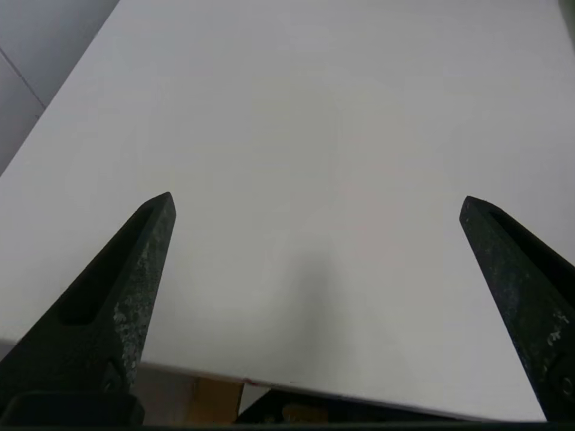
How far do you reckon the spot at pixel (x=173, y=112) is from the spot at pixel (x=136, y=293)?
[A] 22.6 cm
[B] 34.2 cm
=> A
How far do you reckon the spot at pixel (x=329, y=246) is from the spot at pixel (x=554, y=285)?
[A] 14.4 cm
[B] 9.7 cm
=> A
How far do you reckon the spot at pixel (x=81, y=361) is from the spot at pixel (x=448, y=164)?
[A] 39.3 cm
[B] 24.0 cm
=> B
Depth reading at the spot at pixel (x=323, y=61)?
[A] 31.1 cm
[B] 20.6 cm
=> A
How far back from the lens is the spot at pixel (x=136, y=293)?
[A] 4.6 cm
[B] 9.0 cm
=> B
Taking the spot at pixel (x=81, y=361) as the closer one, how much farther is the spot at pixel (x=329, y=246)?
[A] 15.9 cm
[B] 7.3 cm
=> A
